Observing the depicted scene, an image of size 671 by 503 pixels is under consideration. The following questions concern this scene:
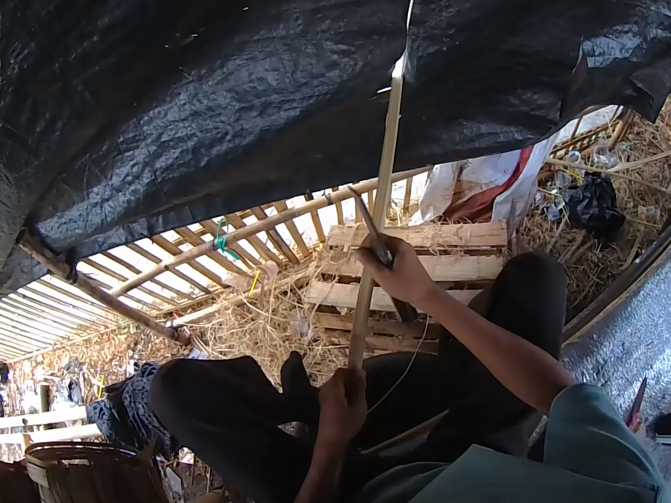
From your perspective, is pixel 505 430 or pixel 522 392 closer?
pixel 522 392

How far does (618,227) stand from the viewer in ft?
3.98

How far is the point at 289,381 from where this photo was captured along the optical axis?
2.699 feet

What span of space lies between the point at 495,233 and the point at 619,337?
528 mm

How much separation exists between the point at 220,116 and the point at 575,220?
1.57 metres

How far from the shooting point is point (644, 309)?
1.883 ft

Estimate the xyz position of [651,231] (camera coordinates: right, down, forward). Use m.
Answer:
(1.672, -0.063, 1.174)

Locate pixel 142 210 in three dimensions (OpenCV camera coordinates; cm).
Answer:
(-48.0, -9.2, 72.7)

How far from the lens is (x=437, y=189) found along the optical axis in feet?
3.78

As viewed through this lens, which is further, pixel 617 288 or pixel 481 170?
pixel 481 170

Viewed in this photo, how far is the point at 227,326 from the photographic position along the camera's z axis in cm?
135.1

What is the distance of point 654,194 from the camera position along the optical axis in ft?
4.11

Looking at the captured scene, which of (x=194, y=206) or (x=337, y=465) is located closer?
(x=337, y=465)

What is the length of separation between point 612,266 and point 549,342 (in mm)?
1256

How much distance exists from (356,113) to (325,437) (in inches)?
23.86

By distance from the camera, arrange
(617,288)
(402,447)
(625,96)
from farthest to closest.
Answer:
(625,96)
(617,288)
(402,447)

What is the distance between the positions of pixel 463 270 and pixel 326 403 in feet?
2.27

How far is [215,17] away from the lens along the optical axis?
416 mm

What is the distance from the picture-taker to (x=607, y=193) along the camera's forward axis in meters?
1.22

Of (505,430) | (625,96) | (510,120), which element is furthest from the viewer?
(625,96)

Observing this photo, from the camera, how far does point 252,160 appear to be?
694 millimetres

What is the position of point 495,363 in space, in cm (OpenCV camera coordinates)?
(19.9, 14.5, 37.0)

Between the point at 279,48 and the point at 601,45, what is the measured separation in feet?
2.53
